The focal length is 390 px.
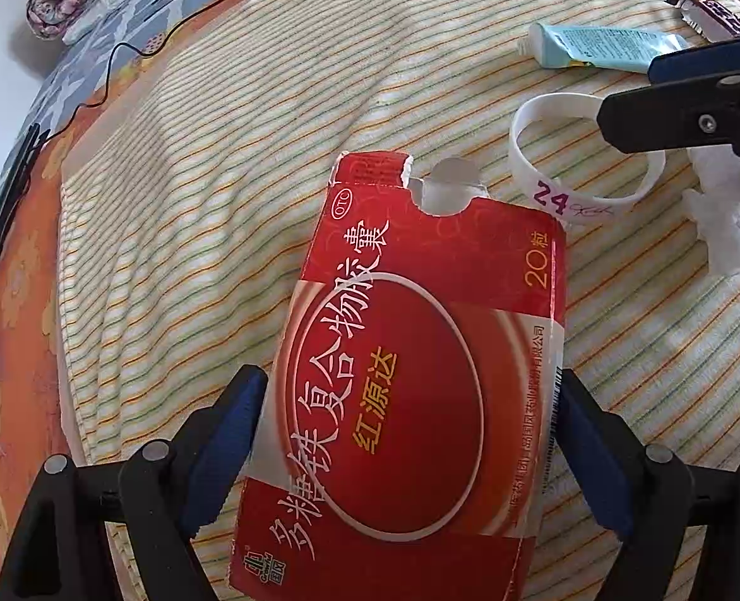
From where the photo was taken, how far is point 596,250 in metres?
0.117

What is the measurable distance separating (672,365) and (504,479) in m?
0.072

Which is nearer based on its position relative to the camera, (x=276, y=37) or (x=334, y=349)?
(x=334, y=349)

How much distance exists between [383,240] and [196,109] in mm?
172

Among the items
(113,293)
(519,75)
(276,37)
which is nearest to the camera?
(519,75)

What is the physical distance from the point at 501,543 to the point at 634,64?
0.636 ft

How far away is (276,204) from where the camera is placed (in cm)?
15.9

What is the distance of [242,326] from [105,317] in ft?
0.330

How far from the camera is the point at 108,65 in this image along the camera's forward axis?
16.54 inches

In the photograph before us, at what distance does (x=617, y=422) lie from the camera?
7.4 centimetres

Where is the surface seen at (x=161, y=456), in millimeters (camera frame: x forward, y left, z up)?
(70, 45, -34)

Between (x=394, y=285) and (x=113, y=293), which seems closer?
(x=394, y=285)

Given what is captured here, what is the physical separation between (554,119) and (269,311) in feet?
0.456

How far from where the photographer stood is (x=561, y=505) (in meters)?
0.098

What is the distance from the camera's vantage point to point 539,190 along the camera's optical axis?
0.338ft

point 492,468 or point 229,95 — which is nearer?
point 492,468

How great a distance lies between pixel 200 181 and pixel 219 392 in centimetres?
10.6

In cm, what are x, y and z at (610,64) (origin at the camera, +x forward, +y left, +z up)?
(12.4, -10.6, 10.4)

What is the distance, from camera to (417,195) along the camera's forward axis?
111 millimetres

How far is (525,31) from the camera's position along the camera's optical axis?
6.03 inches

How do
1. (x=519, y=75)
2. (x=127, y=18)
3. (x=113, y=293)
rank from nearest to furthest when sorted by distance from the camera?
(x=519, y=75) < (x=113, y=293) < (x=127, y=18)

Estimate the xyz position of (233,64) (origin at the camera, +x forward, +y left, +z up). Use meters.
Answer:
(0.204, 0.091, 0.148)

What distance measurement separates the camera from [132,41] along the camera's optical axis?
1.394 feet
